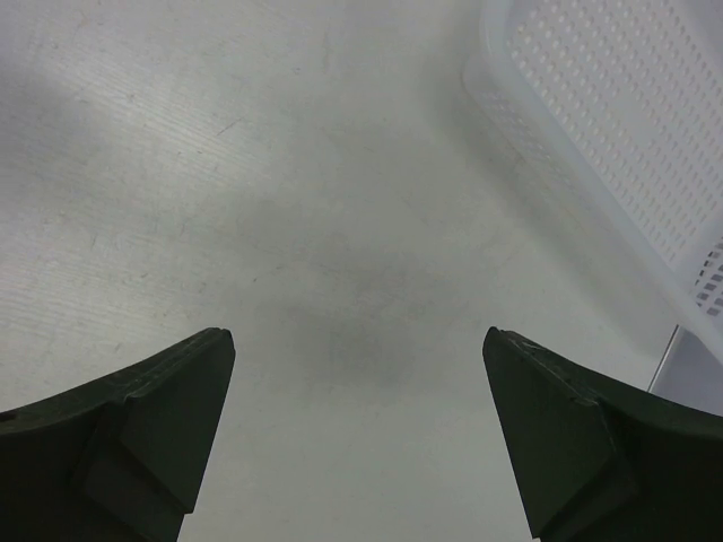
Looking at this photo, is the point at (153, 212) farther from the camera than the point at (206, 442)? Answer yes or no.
yes
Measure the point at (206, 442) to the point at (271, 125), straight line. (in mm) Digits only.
224
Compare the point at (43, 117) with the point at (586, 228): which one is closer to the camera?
point at (43, 117)
